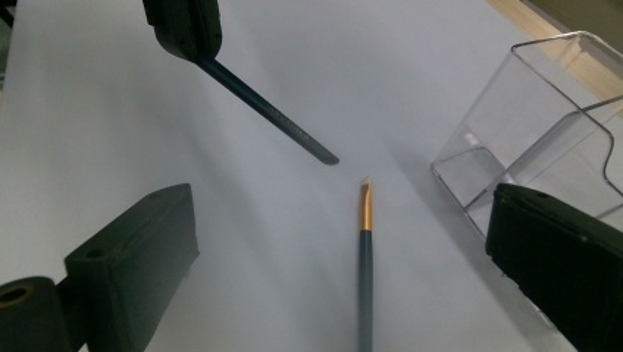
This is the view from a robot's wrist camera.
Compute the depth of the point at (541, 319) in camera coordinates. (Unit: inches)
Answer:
Approx. 7.2 inches.
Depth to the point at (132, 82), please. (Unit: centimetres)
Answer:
Approx. 25.4 centimetres.
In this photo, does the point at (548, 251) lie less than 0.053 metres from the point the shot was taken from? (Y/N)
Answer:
N.
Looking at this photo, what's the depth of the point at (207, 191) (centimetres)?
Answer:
Approx. 20.8 centimetres.
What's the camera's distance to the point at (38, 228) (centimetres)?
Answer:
Approx. 18.3 centimetres.
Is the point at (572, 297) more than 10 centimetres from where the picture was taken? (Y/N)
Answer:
N.
